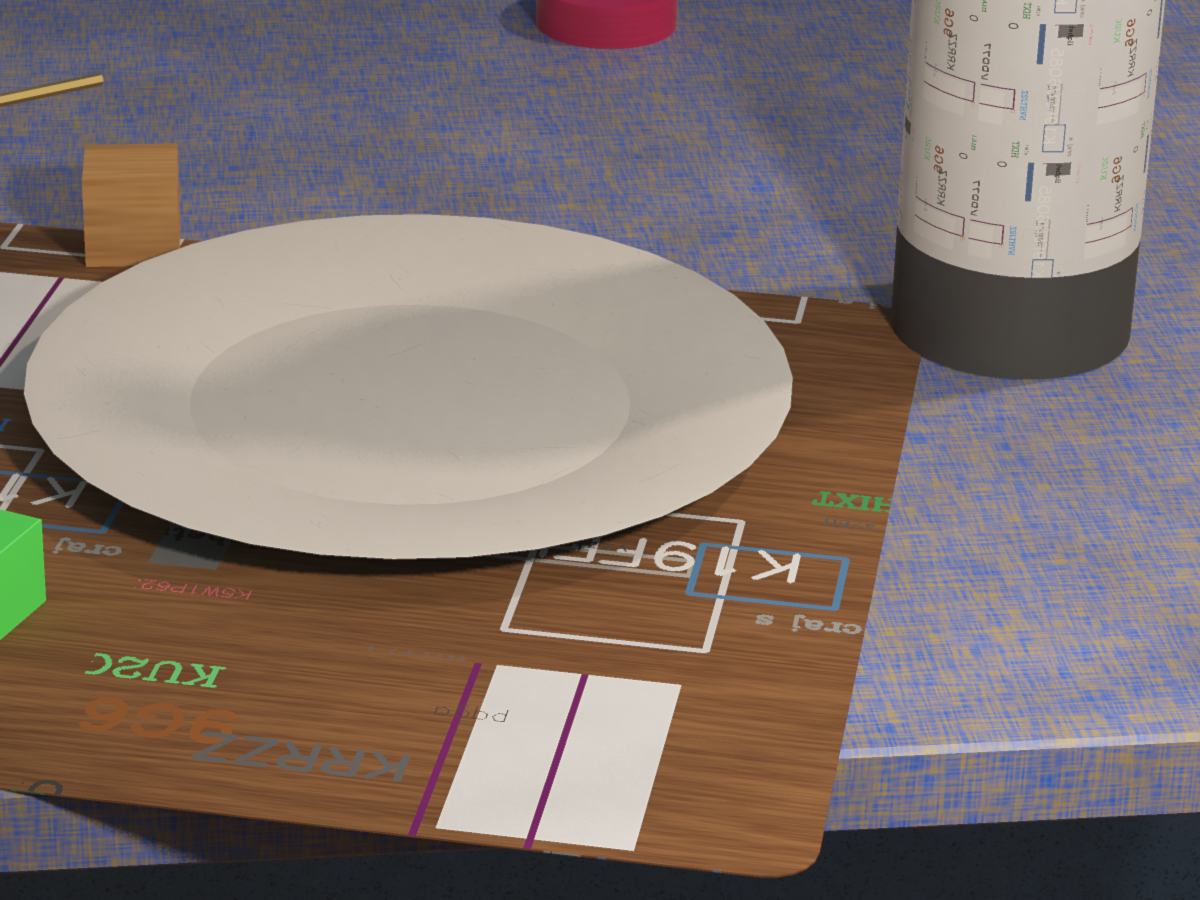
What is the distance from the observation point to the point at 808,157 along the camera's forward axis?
1.462 m

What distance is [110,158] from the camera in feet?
4.447

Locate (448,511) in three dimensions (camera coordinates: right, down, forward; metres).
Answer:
(-0.049, 0.020, 1.174)

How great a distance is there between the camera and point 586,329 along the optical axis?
130.1 cm

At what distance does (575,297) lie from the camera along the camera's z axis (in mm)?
1317

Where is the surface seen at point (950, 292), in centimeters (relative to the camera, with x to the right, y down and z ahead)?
(12.5, -5.6, 128.1)

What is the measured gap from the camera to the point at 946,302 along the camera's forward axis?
4.212 feet

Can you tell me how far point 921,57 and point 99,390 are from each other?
0.308m

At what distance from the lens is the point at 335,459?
1212 millimetres

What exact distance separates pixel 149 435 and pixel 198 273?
12.3cm

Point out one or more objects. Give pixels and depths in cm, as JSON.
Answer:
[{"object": "block", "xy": [130, 203], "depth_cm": 134.2}]

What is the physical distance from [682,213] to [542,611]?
0.315 meters

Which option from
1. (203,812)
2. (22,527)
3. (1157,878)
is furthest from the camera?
(1157,878)

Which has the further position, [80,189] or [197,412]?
[80,189]

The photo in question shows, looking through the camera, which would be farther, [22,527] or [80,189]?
[80,189]

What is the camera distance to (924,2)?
1251 millimetres

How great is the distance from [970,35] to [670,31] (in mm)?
358

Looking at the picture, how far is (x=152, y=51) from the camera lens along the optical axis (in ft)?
5.080
